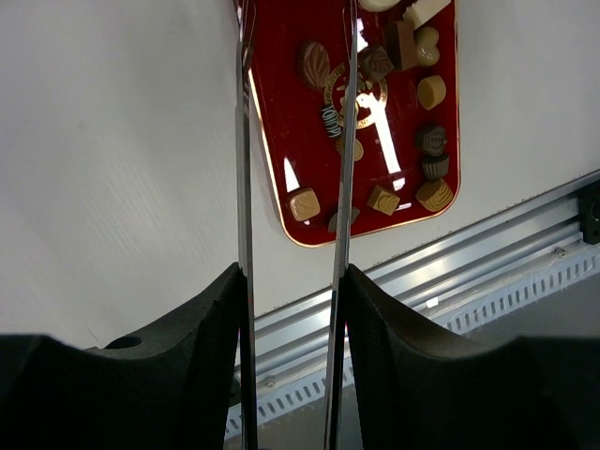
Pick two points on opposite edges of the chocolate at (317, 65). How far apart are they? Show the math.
True size ≈ 2.3 cm
Endpoints: (299, 65), (329, 65)
Size in pixels = 329 - 299 = 30 px
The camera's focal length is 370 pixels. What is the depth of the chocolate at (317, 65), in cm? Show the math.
Depth = focal length × true size / size in pixels = 370 × 2.3 / 30 = 28.4 cm
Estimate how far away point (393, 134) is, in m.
0.324
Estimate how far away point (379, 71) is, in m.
0.289
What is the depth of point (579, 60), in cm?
33.6
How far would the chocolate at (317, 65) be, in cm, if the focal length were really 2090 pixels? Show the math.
Depth = focal length × true size / size in pixels = 2090 × 2.3 / 30 = 160.2 cm
